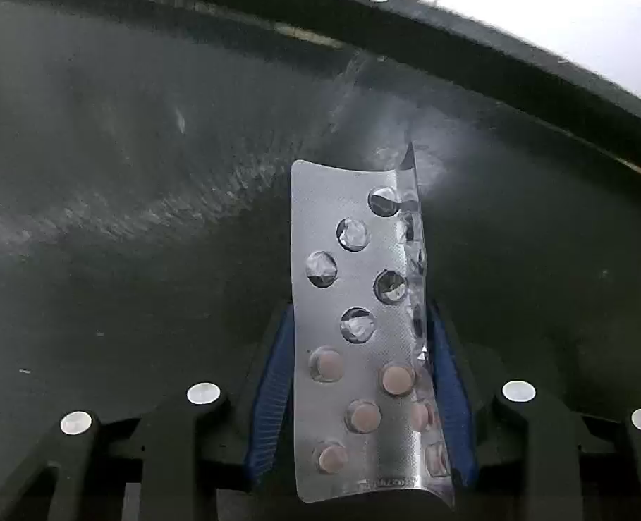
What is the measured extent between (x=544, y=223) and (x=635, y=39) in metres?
0.121

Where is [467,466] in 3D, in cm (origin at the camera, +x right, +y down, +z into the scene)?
(2.6, 3.9, 7.0)

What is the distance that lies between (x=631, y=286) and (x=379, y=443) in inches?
7.09

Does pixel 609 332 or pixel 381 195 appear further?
pixel 609 332

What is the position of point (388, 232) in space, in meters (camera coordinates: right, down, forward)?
(0.021, -0.009, 0.132)

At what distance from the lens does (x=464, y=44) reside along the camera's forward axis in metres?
0.213

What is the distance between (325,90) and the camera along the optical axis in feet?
0.766

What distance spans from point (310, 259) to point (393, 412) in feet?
0.178

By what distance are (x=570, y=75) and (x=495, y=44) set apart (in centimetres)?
4.9

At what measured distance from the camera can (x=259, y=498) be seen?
0.536 feet

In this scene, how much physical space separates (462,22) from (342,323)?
0.187 m

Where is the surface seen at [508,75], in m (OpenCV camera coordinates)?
(0.109, -0.106, 0.219)

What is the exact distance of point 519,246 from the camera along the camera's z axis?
20.8 centimetres

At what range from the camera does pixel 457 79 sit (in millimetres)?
237

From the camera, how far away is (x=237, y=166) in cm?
21.4

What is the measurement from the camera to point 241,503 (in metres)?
0.162

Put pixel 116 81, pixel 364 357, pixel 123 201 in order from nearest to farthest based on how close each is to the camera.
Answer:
pixel 364 357 → pixel 123 201 → pixel 116 81

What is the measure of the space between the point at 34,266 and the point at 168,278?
0.077m

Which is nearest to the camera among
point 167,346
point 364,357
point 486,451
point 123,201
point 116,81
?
point 486,451

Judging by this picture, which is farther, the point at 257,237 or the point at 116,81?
the point at 116,81

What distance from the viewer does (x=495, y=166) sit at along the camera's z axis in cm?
22.3

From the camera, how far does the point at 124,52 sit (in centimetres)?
23.8

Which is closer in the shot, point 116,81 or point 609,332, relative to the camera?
point 609,332
